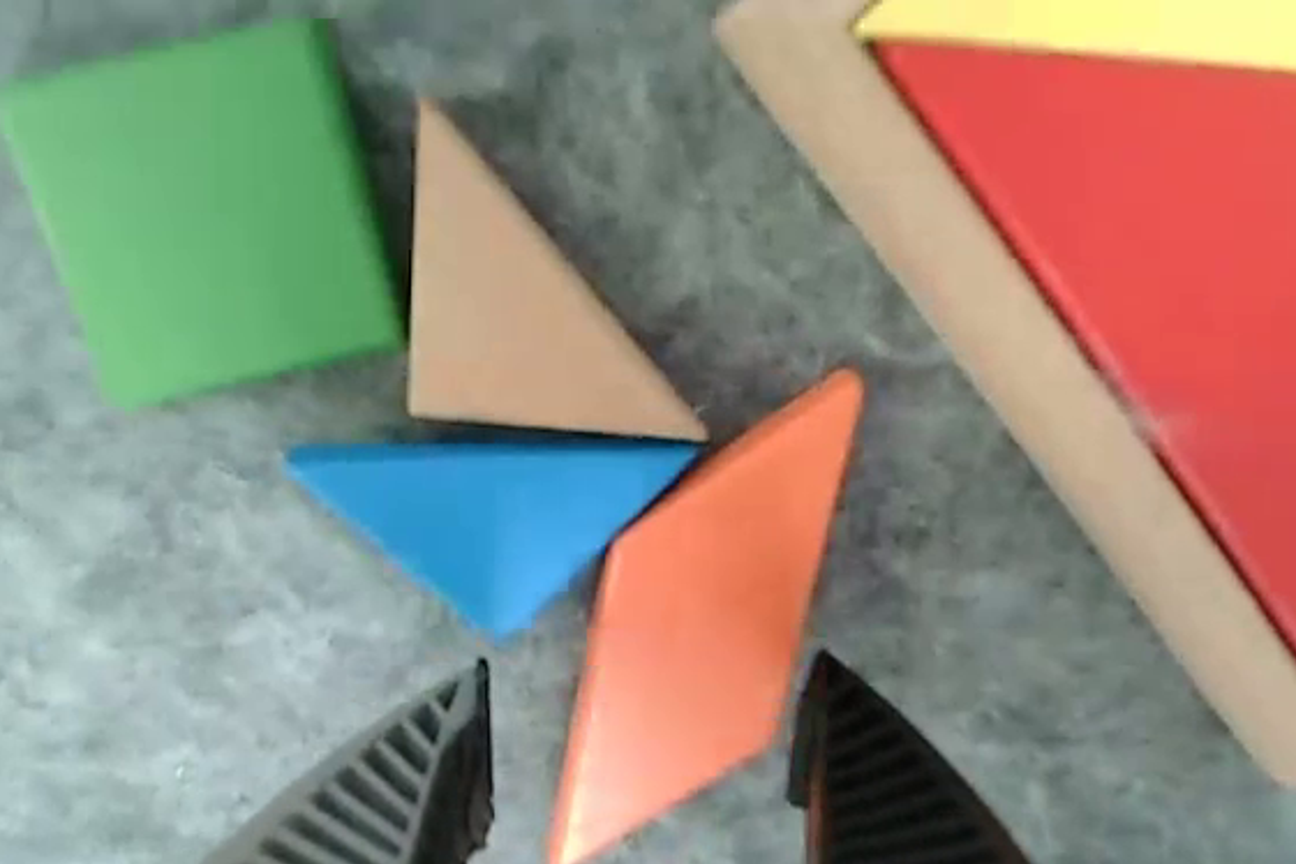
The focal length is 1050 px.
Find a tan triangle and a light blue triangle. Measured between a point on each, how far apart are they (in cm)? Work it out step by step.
Tan triangle: pixel (502, 313), depth ≈ 11.5 cm
Light blue triangle: pixel (493, 511), depth ≈ 12.1 cm
Offset across the image ≈ 2.2 cm
Depth offset = 12.1 − 11.5 = 0.6 cm
Distance = √(offset across the image² + depth offset²) = √(2.2² + 0.6²) = 2.3 cm
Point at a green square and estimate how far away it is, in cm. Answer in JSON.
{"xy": [197, 206], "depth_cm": 11.2}
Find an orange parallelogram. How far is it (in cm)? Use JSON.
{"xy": [703, 606], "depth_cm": 12.4}
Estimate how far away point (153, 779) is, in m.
0.145
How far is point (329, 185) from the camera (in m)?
0.112
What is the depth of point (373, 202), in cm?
11.6
